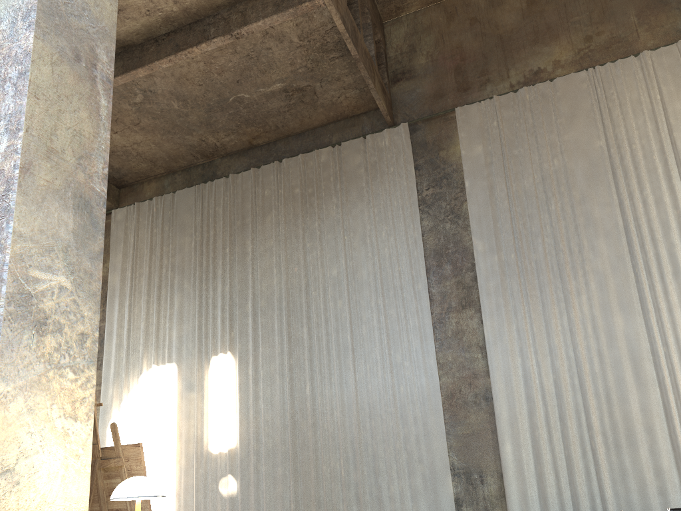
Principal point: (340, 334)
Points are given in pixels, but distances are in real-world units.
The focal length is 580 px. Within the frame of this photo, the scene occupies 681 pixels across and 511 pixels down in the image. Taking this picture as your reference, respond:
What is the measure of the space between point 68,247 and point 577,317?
8.68 m

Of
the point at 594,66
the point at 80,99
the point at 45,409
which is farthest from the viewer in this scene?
the point at 594,66

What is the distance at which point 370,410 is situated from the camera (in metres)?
10.8

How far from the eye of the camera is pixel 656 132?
1017cm

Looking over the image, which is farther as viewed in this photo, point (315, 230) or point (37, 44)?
point (315, 230)

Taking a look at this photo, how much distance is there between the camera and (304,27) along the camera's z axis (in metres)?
10.4

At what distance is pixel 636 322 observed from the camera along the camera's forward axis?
9.51 meters

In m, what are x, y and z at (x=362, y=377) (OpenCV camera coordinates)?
(0.42, 0.81, 11.04)

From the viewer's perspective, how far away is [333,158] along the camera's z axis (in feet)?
41.3

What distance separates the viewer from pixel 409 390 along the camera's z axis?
419 inches

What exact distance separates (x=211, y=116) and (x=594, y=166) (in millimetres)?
7770

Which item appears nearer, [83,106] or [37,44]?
[37,44]

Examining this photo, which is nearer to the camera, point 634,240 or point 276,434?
point 634,240

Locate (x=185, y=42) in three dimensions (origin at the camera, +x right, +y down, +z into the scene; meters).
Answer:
(-2.68, -5.03, 10.08)

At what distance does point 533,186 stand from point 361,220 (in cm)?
335

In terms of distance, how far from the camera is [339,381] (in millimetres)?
11167

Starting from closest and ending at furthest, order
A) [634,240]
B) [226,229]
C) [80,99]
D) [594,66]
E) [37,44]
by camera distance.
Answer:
[37,44] → [80,99] → [634,240] → [594,66] → [226,229]

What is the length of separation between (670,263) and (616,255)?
2.65 feet

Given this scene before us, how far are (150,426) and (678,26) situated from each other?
1285 cm

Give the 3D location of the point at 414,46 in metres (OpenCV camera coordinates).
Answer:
(1.61, -6.27, 12.71)

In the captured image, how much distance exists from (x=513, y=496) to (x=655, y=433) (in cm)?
238

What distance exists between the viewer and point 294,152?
13.2 m

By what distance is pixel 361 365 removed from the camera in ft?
36.5
